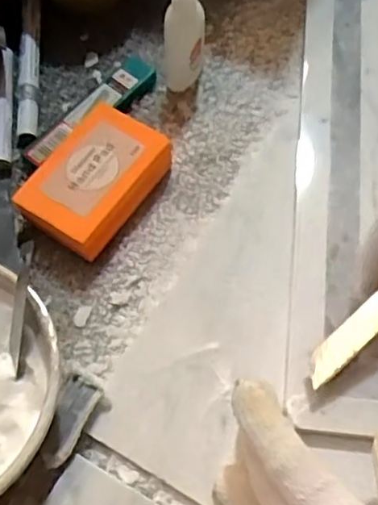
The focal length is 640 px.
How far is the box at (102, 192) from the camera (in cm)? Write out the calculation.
Edge pixels: (143, 123), (49, 235)
Physical size ≈ 9.7 cm
Apparent size = √((143 − 49)² + (235 − 123)²) = 146 px
Depth = focal length × physical size / apparent size = 640 × 9.7 / 146 = 42.5 cm
